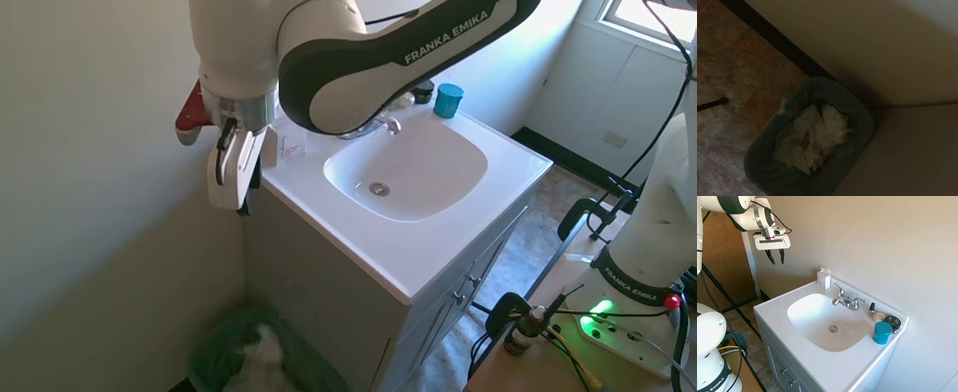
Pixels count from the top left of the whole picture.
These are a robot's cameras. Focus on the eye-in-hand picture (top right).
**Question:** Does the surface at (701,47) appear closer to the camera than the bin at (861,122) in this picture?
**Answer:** No.

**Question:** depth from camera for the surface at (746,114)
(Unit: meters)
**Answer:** 1.113 m.

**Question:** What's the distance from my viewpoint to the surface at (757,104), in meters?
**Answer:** 1.121 m.

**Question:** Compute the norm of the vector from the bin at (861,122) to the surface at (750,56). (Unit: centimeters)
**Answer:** 64.0 cm.

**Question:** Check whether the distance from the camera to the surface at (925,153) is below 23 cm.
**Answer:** No.

